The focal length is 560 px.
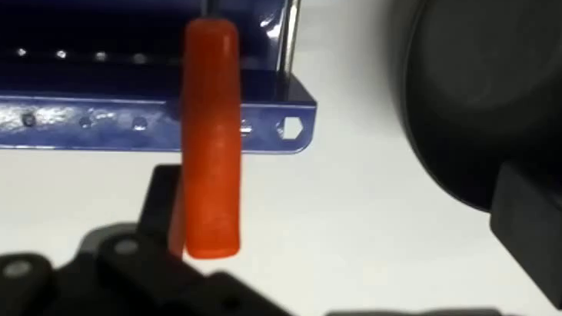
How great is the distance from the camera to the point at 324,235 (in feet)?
1.14

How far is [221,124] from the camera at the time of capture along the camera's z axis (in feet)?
0.53

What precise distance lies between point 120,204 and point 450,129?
19.4cm

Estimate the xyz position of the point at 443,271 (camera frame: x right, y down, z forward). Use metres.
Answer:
(0.106, 0.075, 0.372)

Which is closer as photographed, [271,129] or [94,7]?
[271,129]

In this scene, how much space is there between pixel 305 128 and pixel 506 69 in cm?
14.7

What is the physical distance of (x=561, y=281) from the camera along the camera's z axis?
0.13 m

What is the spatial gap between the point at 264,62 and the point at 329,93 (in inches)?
2.00

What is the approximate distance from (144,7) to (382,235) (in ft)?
0.64

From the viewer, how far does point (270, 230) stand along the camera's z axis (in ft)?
1.12

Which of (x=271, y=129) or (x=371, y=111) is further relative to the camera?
(x=371, y=111)

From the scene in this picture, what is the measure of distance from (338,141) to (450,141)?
0.208 ft

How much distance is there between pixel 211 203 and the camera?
16.5 cm

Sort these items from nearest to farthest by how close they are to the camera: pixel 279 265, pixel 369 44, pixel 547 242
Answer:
pixel 547 242 < pixel 369 44 < pixel 279 265

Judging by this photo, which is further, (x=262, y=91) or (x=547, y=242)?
(x=262, y=91)

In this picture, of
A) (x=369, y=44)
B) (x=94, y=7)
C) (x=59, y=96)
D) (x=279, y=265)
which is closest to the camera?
(x=59, y=96)

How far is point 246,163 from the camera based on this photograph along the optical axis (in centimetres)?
32.2

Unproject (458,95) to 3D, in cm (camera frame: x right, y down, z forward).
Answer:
(10.1, -3.5, 32.9)

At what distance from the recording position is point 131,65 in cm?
27.5

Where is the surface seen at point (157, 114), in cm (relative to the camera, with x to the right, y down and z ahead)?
(-5.2, -1.8, 23.7)

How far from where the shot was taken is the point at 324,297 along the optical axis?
363 millimetres

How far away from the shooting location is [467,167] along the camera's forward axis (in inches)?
12.62

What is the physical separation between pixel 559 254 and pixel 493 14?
0.21 meters
